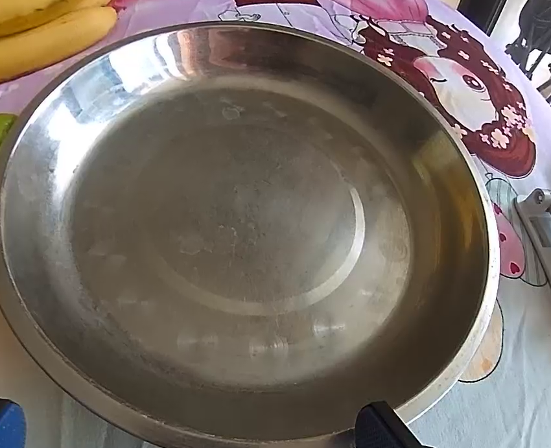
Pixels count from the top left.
Input: need distance the surface at [407, 147] to the surface at [390, 375]
Answer in centimeters. Just the number.
Output: 13.3
Input: Where along the depth axis is the surface at [407, 147], counting from the camera (centimeters)? Just the number.
Output: 22.5
Input: dist the surface at [479, 447] to the surface at [122, 250] (centimeters)? Just the number.
Output: 18.9
Input: How far does the surface at [96, 18] lie from the point of view of this shot (centimeters)? Just the number.
Output: 25.6
